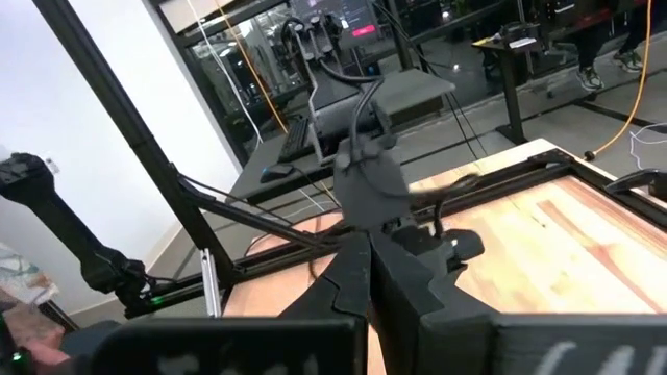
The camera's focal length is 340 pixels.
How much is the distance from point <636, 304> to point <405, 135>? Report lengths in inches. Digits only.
133.0
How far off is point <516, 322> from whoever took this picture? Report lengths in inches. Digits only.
1.4
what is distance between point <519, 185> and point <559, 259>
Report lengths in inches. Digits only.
8.1
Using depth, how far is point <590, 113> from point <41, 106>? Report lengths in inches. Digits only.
162.9
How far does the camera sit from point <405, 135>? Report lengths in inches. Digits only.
144.5
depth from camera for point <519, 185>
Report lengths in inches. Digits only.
25.6
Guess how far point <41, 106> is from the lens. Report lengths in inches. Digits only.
94.9
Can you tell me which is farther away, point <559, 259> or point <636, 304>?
point <559, 259>
